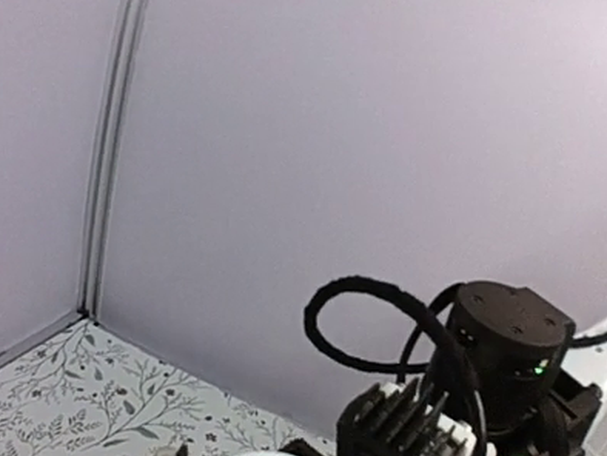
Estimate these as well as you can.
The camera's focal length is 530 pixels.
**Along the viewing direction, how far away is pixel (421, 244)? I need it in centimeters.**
70.7 cm.

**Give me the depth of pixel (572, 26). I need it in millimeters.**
573 mm.

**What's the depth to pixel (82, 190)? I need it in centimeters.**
80.7 cm.

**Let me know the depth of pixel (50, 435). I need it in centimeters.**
59.3 cm.

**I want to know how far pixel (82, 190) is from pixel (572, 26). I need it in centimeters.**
76.5 cm.

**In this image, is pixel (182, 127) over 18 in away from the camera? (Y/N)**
Y.

